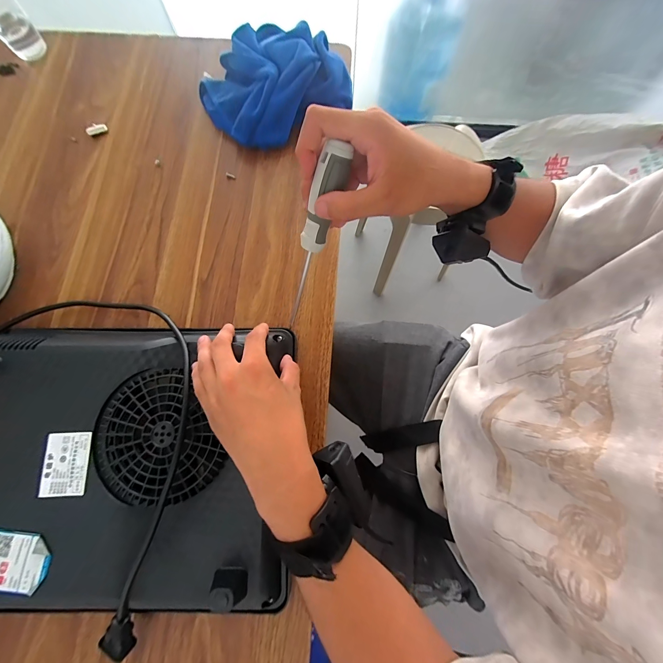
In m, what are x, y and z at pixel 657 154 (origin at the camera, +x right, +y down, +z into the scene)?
(1.142, -0.621, 1.071)

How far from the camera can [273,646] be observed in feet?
0.969

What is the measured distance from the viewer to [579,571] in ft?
0.631

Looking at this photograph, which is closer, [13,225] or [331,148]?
[331,148]

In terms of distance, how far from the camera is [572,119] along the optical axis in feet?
3.880

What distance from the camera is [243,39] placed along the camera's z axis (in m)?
0.423

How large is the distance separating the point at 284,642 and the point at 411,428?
0.277 meters

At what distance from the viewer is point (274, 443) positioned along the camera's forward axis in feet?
0.768

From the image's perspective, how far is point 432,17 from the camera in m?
1.047

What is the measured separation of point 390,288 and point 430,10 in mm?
928

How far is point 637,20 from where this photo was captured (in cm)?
94.9

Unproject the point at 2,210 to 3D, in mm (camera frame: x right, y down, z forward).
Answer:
(-445, -164, 415)

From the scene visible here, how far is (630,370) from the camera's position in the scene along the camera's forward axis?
0.664 ft

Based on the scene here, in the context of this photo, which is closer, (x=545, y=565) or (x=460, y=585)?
(x=545, y=565)

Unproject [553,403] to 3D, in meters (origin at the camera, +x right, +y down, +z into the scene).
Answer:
(0.187, 0.060, 0.258)

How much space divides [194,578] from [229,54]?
0.635 metres

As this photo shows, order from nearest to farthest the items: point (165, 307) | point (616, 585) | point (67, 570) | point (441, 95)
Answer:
1. point (616, 585)
2. point (67, 570)
3. point (165, 307)
4. point (441, 95)

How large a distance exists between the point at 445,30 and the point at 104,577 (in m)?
1.484

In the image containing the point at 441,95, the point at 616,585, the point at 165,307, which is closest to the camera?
the point at 616,585

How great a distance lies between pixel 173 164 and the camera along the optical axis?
437mm

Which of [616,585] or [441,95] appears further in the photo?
[441,95]

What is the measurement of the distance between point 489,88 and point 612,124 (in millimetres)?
455

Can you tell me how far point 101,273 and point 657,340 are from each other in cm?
54.6
